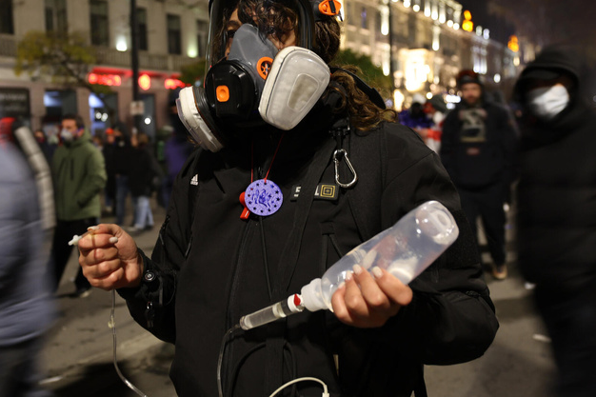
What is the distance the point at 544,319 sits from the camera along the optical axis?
282 centimetres

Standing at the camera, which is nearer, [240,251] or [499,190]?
[240,251]

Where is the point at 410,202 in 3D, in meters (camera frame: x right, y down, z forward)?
(0.24, 0.01, 1.34)

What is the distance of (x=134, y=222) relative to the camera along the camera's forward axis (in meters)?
11.0

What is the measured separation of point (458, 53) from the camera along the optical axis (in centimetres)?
7251

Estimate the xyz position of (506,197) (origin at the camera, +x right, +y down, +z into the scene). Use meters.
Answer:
(2.31, -0.01, 7.02)

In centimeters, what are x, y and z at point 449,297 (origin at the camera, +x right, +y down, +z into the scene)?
(31, 20, 129)

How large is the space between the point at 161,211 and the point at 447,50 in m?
60.5

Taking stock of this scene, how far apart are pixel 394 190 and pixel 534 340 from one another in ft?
14.6

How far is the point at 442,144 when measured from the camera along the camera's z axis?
6744mm

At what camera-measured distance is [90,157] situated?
6.70 meters

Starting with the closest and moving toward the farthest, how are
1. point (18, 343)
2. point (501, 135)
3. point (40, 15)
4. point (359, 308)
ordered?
point (359, 308) → point (18, 343) → point (501, 135) → point (40, 15)

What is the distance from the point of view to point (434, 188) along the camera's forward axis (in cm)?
136

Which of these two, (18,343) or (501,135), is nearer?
(18,343)

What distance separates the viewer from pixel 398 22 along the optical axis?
5623 cm

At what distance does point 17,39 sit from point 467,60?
60827 millimetres

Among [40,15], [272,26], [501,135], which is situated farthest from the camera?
[40,15]

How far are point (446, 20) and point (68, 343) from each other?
6895cm

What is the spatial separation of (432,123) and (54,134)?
9313mm

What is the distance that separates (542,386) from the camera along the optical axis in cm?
438

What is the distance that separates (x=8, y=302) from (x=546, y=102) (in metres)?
2.59

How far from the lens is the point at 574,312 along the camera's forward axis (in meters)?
2.65
